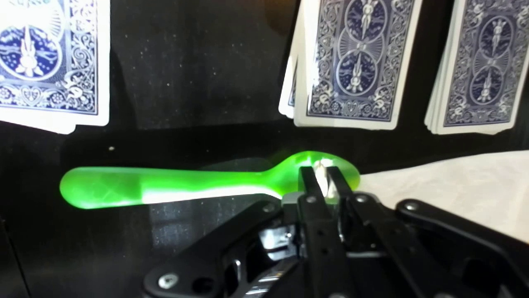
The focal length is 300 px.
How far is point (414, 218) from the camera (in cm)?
11.4
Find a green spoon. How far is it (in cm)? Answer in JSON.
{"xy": [96, 186], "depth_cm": 15.2}
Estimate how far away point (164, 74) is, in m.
0.151
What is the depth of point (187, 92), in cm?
15.6
